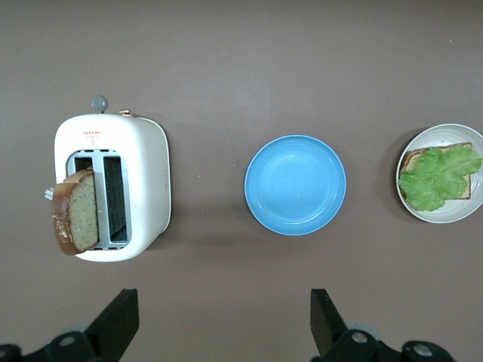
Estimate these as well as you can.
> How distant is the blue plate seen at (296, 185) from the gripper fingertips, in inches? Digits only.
17.4
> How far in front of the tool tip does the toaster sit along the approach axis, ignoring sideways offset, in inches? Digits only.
11.1
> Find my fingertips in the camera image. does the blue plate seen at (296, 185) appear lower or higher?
higher
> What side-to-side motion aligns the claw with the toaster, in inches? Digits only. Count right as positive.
-5.3
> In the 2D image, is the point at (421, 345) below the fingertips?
yes
